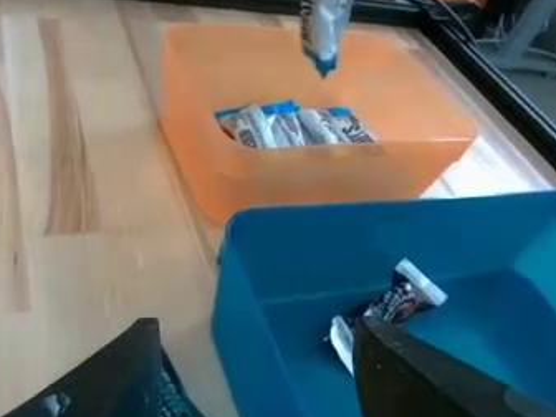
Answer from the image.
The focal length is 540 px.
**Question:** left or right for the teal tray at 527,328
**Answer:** right

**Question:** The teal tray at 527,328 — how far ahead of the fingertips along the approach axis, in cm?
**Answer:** 20.1

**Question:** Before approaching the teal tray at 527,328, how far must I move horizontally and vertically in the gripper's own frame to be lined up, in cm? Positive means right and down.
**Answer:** [17.9, 10.4]

